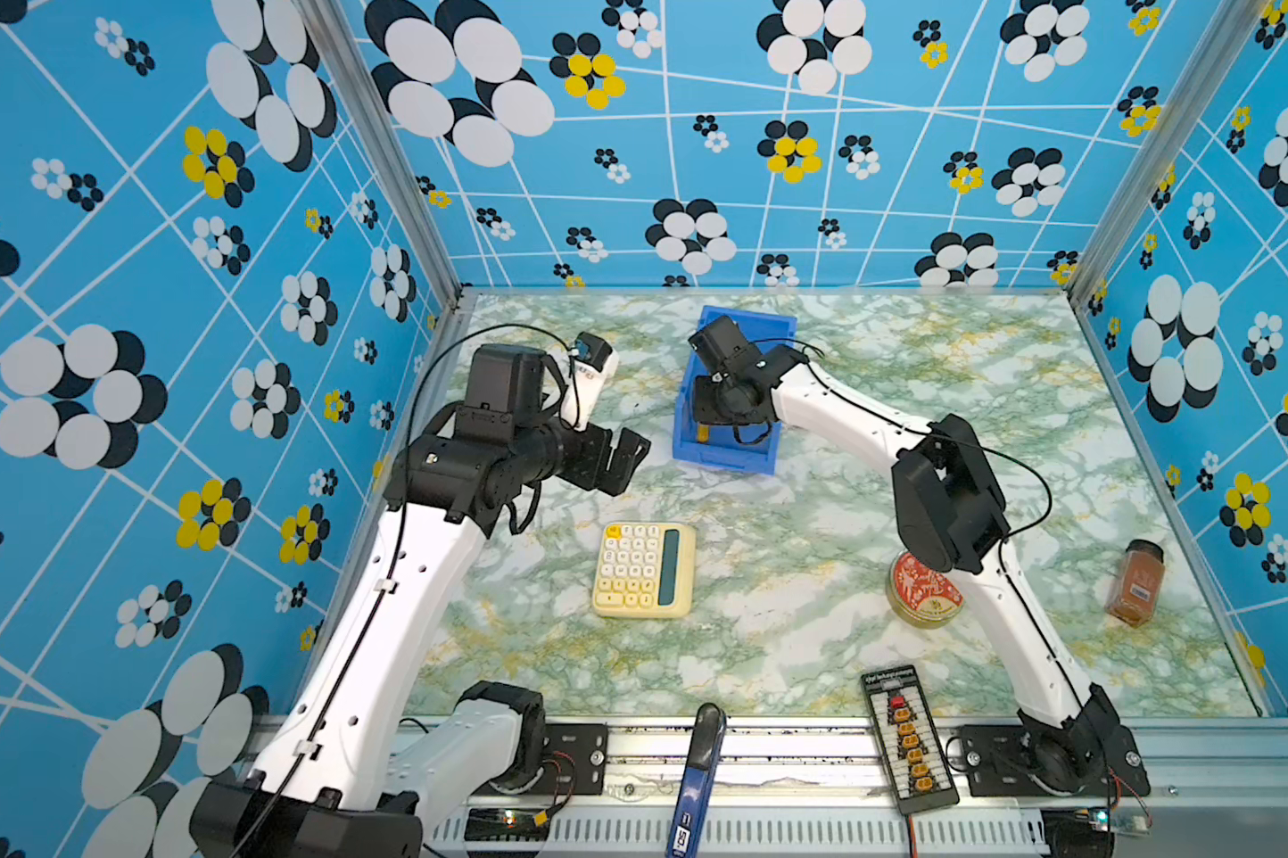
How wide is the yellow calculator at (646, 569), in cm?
13.4
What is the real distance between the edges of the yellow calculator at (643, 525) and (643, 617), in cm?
11.8
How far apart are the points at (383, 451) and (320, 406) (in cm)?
17.7
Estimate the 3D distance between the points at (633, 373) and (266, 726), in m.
0.657
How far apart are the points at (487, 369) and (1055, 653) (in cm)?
59.7
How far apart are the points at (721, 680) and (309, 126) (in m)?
0.889
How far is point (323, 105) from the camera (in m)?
0.894
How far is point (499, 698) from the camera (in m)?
0.655
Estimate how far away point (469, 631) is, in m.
0.851
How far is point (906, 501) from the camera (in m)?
0.605
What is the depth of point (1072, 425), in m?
1.041
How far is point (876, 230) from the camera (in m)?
1.165
